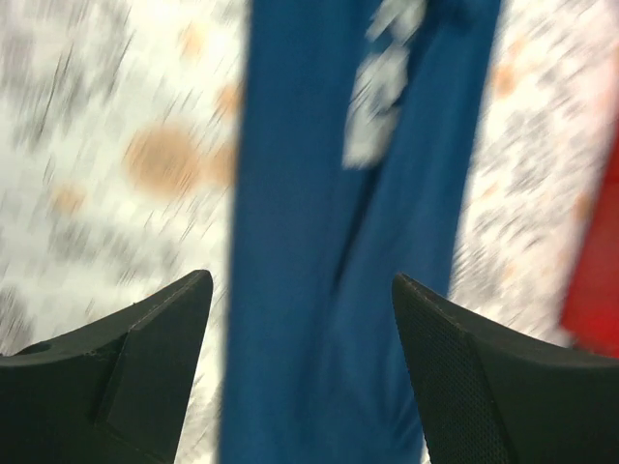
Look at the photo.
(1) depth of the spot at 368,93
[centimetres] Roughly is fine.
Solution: 28 centimeters.
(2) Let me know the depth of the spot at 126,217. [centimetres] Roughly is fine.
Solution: 21 centimeters.
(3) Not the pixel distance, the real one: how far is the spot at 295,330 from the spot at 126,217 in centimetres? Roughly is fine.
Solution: 14 centimeters.
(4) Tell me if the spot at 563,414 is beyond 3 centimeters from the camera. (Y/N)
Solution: Y.
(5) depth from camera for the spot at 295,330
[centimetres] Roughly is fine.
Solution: 27 centimeters.
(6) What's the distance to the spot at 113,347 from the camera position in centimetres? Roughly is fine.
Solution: 8 centimeters.
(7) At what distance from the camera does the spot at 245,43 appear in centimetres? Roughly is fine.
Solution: 23 centimeters.
